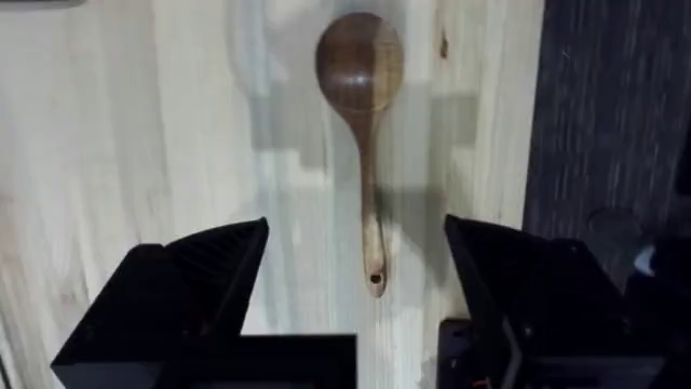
In this photo, of the point at x=445, y=43 and the point at x=275, y=271, the one closer to the camera is the point at x=445, y=43.
Looking through the camera, the point at x=391, y=117 is about 328 millimeters away.
The range from the camera to the point at x=72, y=210 is 355 millimeters.
Between the point at x=322, y=203 and the point at x=611, y=233, the one lying at greater depth is the point at x=611, y=233.
Looking through the camera, the point at x=9, y=208 is about 356 millimeters away.
